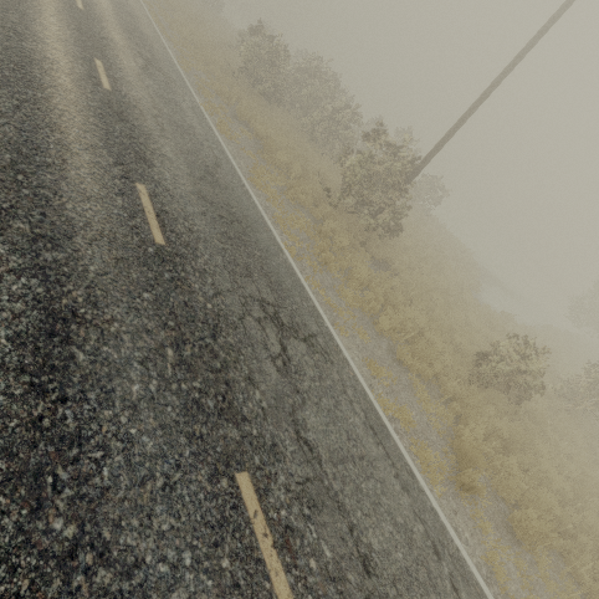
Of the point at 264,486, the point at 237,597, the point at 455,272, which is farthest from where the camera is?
the point at 455,272

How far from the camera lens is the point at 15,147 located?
6396 millimetres

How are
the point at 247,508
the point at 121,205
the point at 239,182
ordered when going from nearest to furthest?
1. the point at 247,508
2. the point at 121,205
3. the point at 239,182

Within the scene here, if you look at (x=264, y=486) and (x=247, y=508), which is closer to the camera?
(x=247, y=508)

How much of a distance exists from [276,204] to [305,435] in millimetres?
8166

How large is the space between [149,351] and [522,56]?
1455 centimetres

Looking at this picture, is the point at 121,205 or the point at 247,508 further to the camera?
the point at 121,205

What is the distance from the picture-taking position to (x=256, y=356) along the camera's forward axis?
627cm

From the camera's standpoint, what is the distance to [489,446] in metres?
9.32

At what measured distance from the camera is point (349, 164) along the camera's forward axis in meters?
14.3

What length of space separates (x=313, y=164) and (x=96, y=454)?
56.4 feet

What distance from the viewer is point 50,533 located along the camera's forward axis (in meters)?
3.17

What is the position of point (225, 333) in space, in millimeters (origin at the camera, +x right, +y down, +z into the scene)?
(-1154, 543, 6198)

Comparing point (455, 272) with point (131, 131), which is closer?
point (131, 131)

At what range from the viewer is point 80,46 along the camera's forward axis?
35.9ft

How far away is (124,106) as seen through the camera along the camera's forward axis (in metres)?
9.98

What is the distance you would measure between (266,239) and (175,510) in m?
6.90

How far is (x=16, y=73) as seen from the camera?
8006 mm

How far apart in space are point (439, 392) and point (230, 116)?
1326 centimetres

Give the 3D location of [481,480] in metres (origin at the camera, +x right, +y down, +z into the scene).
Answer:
(3.88, 3.86, 8.30)

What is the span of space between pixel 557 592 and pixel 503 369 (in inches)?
221

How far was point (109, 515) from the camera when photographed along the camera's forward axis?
3.50m

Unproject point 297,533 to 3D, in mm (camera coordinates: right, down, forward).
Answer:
(-22, 2693, 4461)
